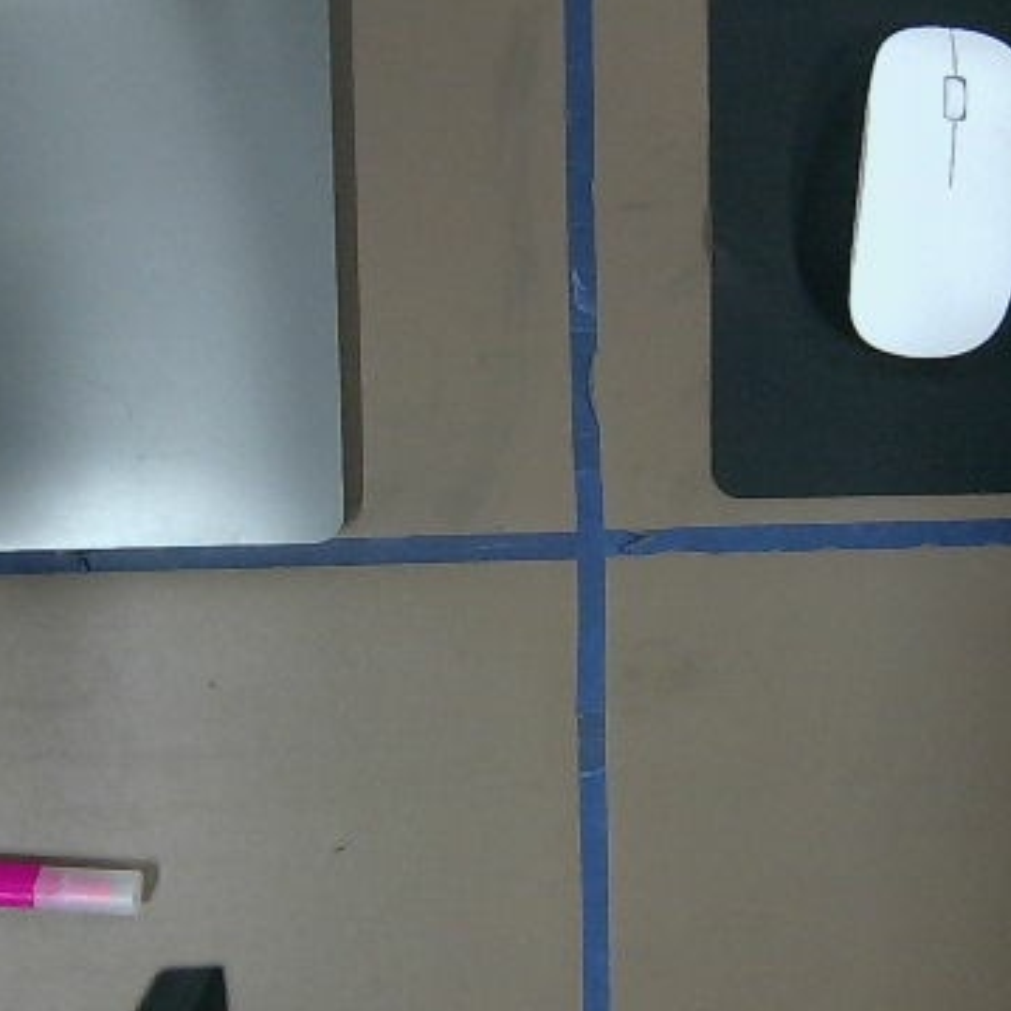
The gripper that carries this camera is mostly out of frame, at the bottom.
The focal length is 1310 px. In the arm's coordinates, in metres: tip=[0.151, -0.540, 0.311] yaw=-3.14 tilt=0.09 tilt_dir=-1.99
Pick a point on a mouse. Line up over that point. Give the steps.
Mouse: pixel (950, 108)
Spot straight below the gripper: (524, 653)
Offset right in the image ≈ 0.147 m
Offset up in the image ≈ 0.186 m
Image right, in the arm's axes = (cos(yaw), sin(yaw)) = (cos(-3.14), sin(-3.14)) = (-1.000, -0.002)
Image up, in the arm's axes = (-sin(yaw), cos(yaw)) = (0.002, -1.000)
Move = offset right × image right + offset up × image up = 0.147 × (-1.000, -0.002) + 0.186 × (0.002, -1.000) = (-0.147, -0.186) m
Target = tip + move = (0.151, -0.540) + (-0.147, -0.186) = (0.004, -0.726) m
Length of the move = √((-0.147)² + (-0.186)²) = 0.237 m
Lined up already (within 0.02 m)? 0.237 ≥ 0.02, so no
